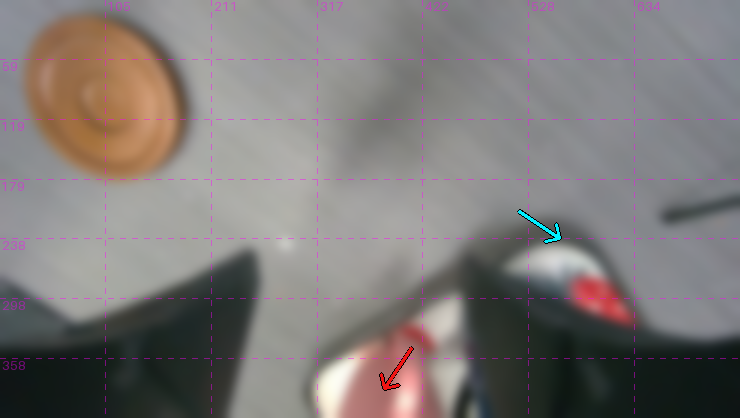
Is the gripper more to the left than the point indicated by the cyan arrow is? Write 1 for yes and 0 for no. 1
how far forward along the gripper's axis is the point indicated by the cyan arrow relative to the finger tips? 7.5 cm.
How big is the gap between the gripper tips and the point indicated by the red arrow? 13.7 cm.
